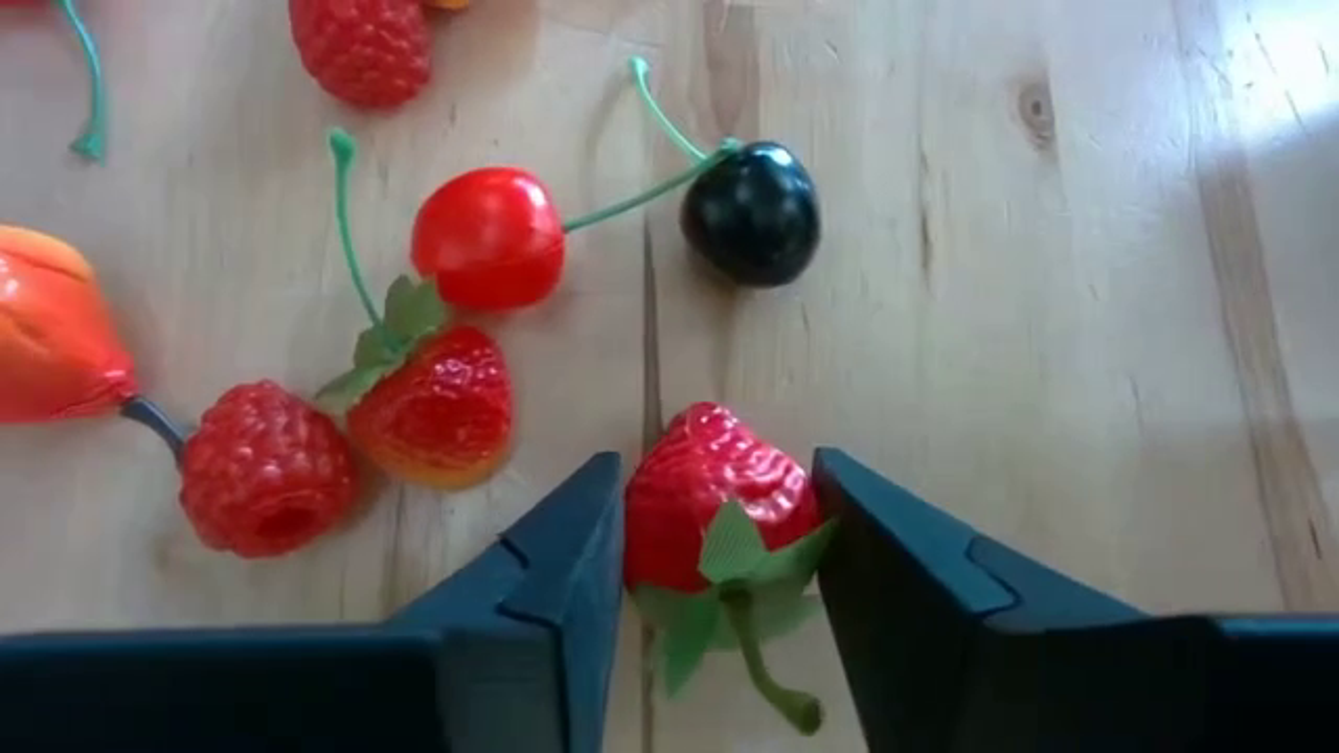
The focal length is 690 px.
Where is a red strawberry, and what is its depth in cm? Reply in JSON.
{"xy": [718, 492], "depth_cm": 9.8}
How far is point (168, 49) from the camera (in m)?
0.127
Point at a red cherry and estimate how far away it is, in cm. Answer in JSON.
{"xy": [486, 237], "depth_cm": 10.6}
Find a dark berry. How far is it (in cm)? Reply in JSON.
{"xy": [747, 210], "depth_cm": 11.3}
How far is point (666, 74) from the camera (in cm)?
13.7
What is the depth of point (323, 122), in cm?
12.7
